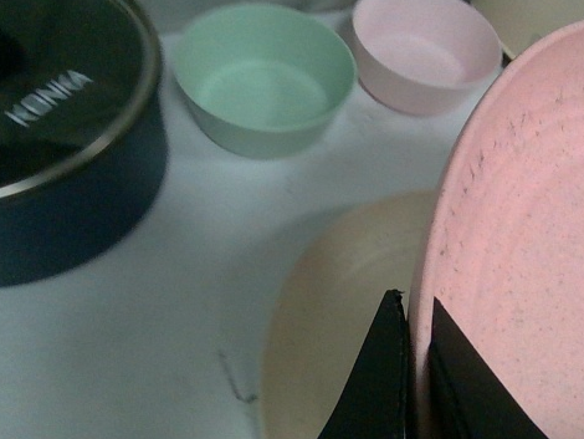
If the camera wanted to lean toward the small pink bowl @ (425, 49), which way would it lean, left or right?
right
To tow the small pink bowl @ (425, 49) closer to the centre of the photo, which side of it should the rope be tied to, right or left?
left
